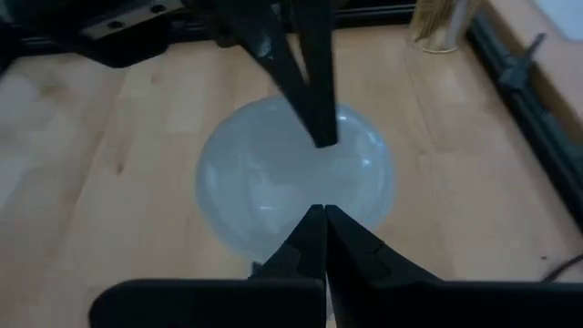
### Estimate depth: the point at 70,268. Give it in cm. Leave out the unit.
28.8

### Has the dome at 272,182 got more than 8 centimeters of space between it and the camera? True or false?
true

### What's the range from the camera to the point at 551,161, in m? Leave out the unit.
0.306

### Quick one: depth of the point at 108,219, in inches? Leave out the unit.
12.3

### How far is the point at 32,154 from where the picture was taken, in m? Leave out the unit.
0.367

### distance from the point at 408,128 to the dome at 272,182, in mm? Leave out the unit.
279

